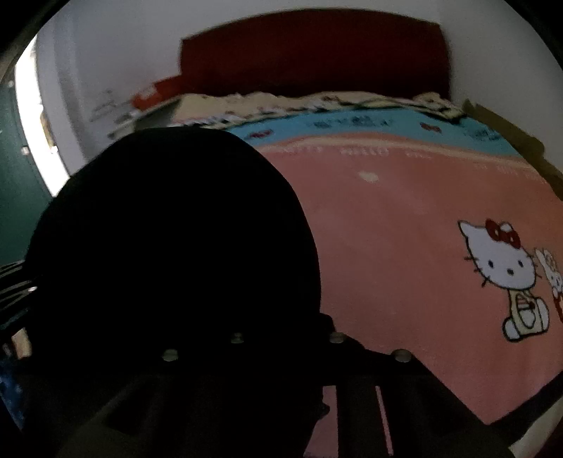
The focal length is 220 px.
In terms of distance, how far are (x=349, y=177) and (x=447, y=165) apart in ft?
0.85

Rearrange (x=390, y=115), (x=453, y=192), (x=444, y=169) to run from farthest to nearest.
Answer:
1. (x=390, y=115)
2. (x=444, y=169)
3. (x=453, y=192)

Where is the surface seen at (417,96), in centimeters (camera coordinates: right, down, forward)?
(65.7, -72.1, 75.5)

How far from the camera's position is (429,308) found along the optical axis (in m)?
0.18

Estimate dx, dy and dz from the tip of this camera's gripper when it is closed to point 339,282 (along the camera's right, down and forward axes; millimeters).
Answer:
(54, 7, 89)

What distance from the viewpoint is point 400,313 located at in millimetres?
182

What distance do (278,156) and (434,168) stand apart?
34.0 cm

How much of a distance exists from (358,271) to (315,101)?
0.85m

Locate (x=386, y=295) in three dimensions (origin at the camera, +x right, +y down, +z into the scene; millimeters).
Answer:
(101, 56, 198)

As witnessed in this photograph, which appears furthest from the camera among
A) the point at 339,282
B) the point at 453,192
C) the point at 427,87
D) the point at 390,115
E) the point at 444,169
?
the point at 427,87

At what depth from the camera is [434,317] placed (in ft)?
0.56

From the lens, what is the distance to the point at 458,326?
0.508 ft

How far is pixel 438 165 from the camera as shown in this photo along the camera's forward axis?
369mm

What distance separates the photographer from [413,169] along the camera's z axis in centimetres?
36.0

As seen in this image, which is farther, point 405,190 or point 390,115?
point 390,115

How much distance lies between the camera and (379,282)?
211mm

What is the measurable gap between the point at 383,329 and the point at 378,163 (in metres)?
0.33

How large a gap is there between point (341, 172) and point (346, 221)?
132 millimetres

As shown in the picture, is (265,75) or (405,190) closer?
(405,190)

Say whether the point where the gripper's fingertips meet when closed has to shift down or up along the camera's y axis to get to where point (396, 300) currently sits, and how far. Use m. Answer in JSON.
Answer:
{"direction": "down", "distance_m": 0.024}

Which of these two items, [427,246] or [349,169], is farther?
[349,169]

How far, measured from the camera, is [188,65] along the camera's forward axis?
80.9 centimetres

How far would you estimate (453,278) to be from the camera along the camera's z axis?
19.4 cm

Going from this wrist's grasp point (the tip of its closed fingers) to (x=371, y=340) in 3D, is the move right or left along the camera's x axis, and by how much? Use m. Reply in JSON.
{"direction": "right", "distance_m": 0.075}

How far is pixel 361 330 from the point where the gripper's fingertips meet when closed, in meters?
0.10

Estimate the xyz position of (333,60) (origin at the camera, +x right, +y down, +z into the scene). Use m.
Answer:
(0.224, -0.852, 0.742)

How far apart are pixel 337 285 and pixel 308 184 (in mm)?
193
